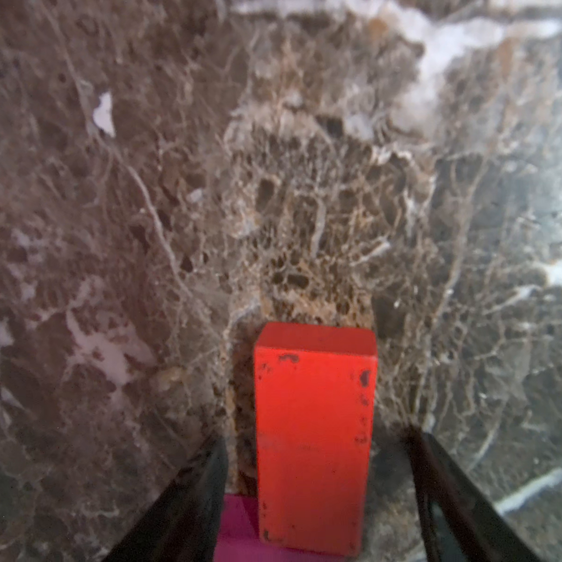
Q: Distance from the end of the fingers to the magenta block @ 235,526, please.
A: 1.4 in
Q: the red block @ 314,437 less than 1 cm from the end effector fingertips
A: Nope
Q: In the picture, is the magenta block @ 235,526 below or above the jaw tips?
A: Below
